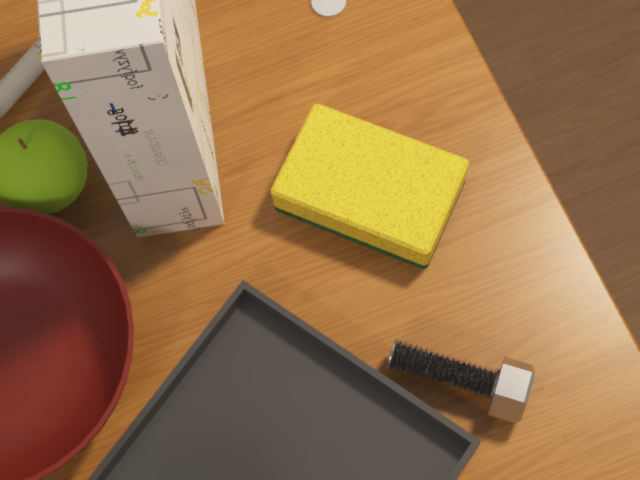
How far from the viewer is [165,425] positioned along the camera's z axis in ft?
2.094

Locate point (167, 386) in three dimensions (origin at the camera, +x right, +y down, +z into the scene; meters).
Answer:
(-0.089, 0.085, 0.632)

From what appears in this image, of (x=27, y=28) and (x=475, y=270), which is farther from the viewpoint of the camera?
(x=27, y=28)

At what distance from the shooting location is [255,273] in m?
0.674

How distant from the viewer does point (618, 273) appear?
1604mm

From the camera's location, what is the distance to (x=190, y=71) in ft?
2.016

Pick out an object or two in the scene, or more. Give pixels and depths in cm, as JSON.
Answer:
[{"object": "bolt", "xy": [496, 384], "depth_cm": 61.6}, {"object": "sponge", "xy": [369, 185], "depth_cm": 66.1}]

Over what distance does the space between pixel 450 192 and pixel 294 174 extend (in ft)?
0.314

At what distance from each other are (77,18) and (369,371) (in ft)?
0.862

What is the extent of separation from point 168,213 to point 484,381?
0.213 metres

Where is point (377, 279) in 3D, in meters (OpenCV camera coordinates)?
(0.035, 0.024, 0.669)

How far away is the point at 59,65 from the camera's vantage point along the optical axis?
493 millimetres

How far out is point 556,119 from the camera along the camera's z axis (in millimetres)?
1703

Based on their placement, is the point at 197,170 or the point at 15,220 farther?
the point at 15,220

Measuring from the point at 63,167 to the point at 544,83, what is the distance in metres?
1.205

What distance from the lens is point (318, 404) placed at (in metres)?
0.638

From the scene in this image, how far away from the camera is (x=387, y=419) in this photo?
633mm

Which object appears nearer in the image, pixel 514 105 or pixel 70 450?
pixel 70 450
